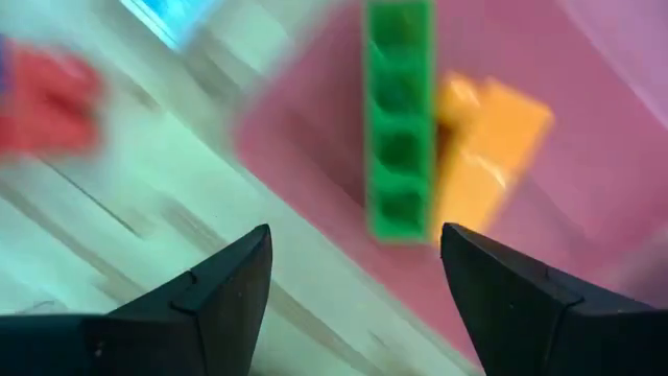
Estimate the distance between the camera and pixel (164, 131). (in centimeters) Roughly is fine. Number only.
22

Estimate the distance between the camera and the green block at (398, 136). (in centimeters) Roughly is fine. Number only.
18

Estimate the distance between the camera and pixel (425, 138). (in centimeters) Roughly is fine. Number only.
17

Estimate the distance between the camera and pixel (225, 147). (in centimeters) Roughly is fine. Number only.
22

